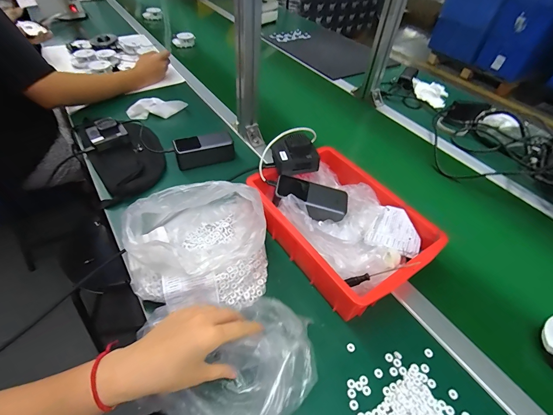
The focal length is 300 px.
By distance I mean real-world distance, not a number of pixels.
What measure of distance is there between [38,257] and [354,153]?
131.1cm

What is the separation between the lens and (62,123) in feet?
3.181

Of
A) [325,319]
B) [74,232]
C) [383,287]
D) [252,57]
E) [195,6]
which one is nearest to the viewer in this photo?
[383,287]

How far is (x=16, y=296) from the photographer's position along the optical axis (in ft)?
4.082

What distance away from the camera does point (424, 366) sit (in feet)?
1.382

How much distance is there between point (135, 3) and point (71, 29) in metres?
1.180

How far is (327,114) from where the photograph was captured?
3.677ft

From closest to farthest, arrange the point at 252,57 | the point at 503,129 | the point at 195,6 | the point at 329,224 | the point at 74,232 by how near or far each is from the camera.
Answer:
the point at 329,224, the point at 252,57, the point at 503,129, the point at 74,232, the point at 195,6

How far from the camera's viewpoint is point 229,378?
1.227 ft

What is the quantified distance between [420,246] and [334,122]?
0.696m

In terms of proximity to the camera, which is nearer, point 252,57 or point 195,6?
point 252,57

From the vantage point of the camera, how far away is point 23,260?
49.32 inches

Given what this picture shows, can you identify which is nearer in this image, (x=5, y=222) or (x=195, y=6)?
(x=5, y=222)

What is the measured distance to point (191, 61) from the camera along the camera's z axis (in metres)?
1.155

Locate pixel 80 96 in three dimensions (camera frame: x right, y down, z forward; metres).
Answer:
(-0.521, -0.295, 0.799)

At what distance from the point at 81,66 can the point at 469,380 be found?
4.088 ft

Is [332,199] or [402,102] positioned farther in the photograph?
[402,102]

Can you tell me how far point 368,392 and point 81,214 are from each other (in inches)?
50.26

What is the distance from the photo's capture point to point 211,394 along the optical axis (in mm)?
373

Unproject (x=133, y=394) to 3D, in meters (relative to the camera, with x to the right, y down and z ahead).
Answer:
(-0.146, 0.190, 0.307)

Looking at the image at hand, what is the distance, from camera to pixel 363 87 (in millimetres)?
934

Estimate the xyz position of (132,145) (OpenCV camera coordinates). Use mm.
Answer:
(-327, -140, 684)

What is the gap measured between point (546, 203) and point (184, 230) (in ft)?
2.586
